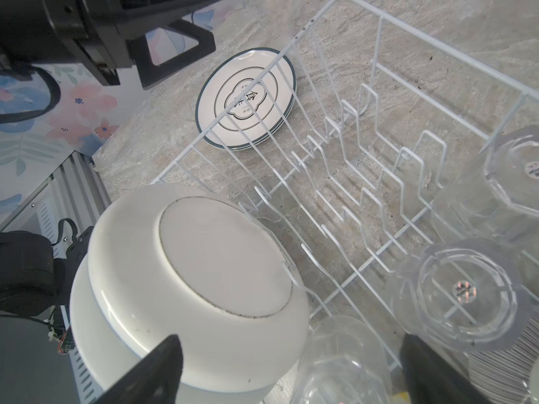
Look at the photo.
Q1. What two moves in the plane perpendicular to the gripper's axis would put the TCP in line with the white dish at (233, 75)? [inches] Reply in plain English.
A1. To center the white dish at (233, 75) on the tool axis, the gripper moves 3.8 in left and 3.9 in up.

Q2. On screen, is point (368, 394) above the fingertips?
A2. No.

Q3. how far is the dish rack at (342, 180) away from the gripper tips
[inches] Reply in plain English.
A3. Straight-line range from the fingertips to the dish rack: 9.9 in.

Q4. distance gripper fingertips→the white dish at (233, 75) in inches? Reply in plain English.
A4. Measured at the fingertips, my distance to the white dish at (233, 75) is 17.2 in.

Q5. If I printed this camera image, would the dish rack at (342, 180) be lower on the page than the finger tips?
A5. No.

